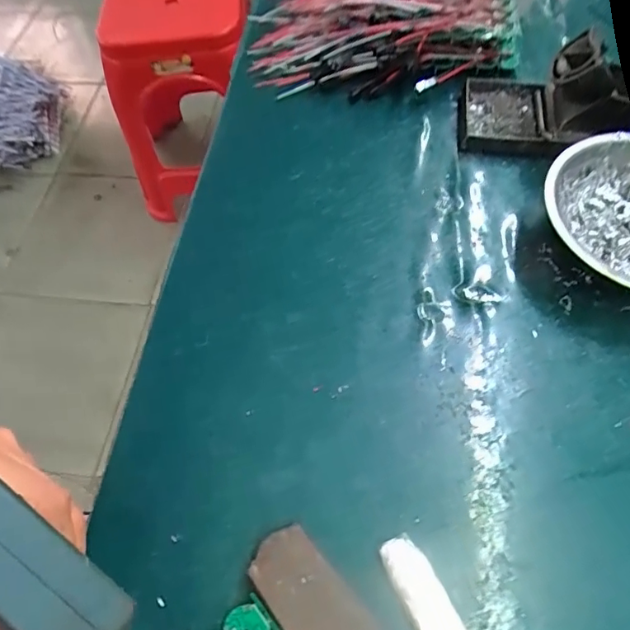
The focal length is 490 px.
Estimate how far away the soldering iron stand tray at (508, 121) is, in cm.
39.1
